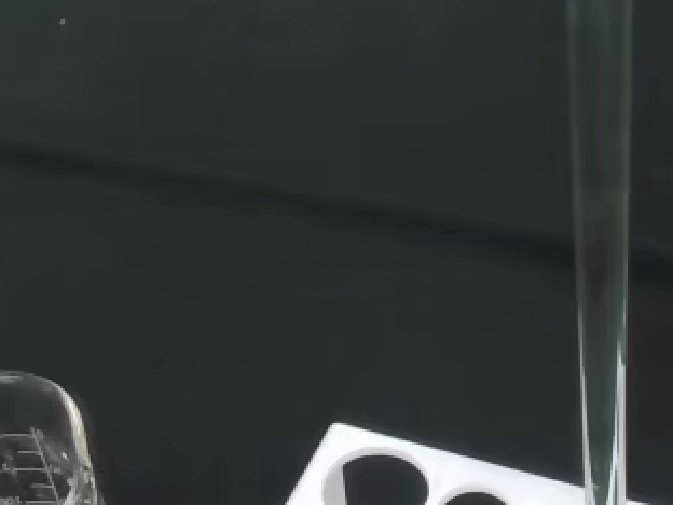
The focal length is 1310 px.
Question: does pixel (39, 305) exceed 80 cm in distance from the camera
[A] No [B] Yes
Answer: A

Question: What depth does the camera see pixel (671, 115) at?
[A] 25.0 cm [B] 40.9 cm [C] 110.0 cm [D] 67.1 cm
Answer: D

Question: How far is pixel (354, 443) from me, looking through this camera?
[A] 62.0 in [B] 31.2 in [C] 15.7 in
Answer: C

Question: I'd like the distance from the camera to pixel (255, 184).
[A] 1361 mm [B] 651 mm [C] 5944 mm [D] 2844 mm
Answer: B

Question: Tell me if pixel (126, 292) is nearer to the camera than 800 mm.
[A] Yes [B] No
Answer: A

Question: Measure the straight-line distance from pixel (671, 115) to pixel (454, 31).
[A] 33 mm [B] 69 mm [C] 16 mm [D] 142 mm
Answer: D

